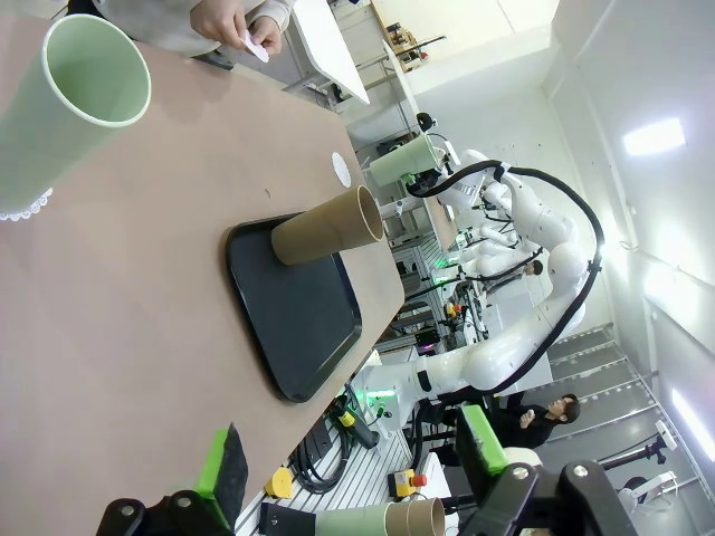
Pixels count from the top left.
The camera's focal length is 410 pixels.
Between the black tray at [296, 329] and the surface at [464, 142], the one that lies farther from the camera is the surface at [464, 142].
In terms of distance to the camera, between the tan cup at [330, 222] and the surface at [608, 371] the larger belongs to the surface at [608, 371].
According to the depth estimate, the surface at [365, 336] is 854 millimetres from the camera.
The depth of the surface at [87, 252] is 313 millimetres.
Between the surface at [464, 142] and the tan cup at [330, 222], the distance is 4532 millimetres.
